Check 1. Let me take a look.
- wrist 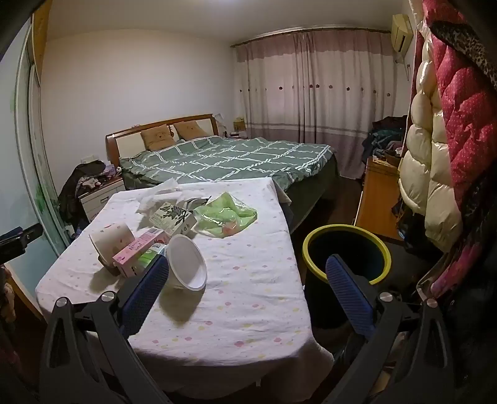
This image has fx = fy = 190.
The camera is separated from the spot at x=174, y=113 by 261 cm.
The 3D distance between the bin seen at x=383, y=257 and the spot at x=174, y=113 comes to 309 cm.
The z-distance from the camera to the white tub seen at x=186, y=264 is 28 cm.
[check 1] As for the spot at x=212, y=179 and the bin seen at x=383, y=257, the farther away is the spot at x=212, y=179.
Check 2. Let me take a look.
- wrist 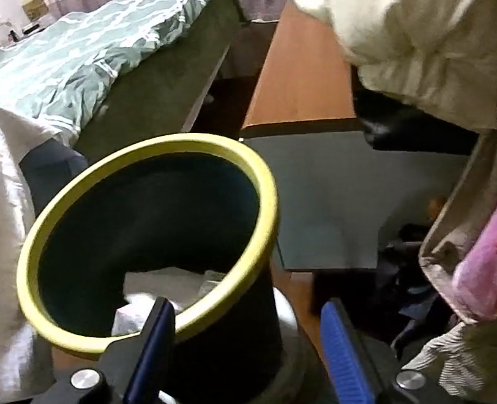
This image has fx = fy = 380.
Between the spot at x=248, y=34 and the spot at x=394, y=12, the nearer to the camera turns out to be the spot at x=394, y=12.
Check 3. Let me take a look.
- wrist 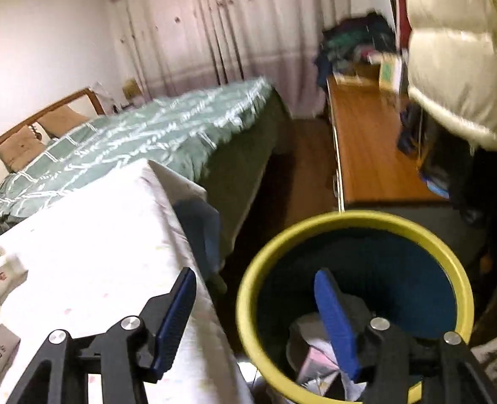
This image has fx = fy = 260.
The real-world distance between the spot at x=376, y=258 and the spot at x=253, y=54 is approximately 277 cm.
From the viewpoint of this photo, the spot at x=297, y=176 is 184 cm away.
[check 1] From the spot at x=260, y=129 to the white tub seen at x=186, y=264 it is 348 cm.
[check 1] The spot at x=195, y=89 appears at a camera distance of 277 cm.
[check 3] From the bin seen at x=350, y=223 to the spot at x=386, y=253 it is 6 cm.
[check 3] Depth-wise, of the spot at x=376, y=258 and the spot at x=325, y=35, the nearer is the spot at x=376, y=258.
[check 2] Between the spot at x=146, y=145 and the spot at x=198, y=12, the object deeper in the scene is the spot at x=198, y=12.
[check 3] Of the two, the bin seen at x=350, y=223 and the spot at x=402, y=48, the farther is the spot at x=402, y=48.
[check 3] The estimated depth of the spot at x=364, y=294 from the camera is 33 cm.
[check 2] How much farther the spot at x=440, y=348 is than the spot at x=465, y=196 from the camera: 11 cm.
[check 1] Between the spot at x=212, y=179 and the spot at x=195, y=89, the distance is 238 cm.
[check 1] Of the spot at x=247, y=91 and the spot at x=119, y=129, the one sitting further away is the spot at x=247, y=91.
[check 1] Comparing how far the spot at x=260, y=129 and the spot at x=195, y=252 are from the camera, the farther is the spot at x=260, y=129.
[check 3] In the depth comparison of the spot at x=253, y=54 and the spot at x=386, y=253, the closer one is the spot at x=386, y=253.
